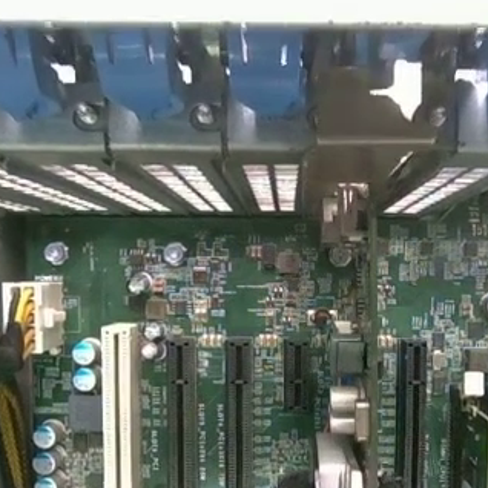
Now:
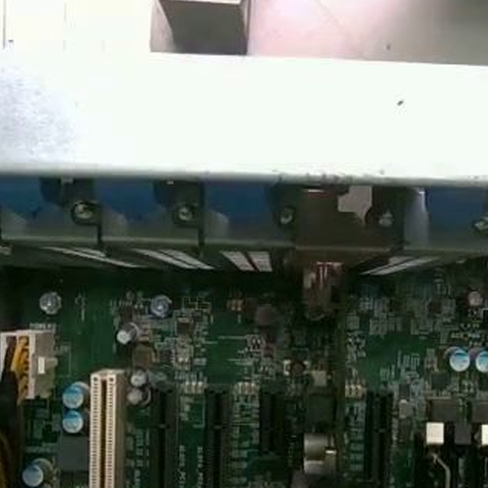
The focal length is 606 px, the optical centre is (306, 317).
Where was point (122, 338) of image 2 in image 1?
[134, 288]
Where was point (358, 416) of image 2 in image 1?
[389, 369]
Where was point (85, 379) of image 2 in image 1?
[96, 334]
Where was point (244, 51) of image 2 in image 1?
out of view
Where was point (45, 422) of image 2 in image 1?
[55, 381]
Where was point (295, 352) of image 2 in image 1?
[320, 301]
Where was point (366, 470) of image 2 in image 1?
[399, 426]
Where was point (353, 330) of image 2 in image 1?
[382, 276]
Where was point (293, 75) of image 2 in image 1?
out of view
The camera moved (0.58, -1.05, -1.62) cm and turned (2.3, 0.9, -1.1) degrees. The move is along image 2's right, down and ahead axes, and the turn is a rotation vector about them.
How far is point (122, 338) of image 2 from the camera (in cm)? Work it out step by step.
In image 1: (134, 288)
Lens distortion: small
Without the rotation = (134, 288) rotated by (-2.3, -0.9, 1.1) degrees = (124, 309)
Parallax in y = 309 - 338 = -29 px
Pixels from centre = 309 - 317 = -8 px
Depth = (focal length · move down - pixels from centre · move ahead) / parallax = (606 · (-1.05) - (-8) · (-1.62)) / (-29) = (-636.3 - 12.96) / (-29) = -649.26 / (-29) = 22.4 cm
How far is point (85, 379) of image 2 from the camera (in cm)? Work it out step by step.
In image 1: (96, 334)
Lens distortion: small
Without the rotation = (96, 334) rotated by (-2.3, -0.9, 1.1) degrees = (84, 354)
Parallax in y = 354 - 379 = -25 px
Pixels from centre = 354 - 317 = 37 px
Depth = (focal length · move down - pixels from centre · move ahead) / parallax = (606 · (-1.05) - 37 · (-1.62)) / (-25) = (-636.3 - (-59.94)) / (-25) = -576.36 / (-25) = 23.1 cm
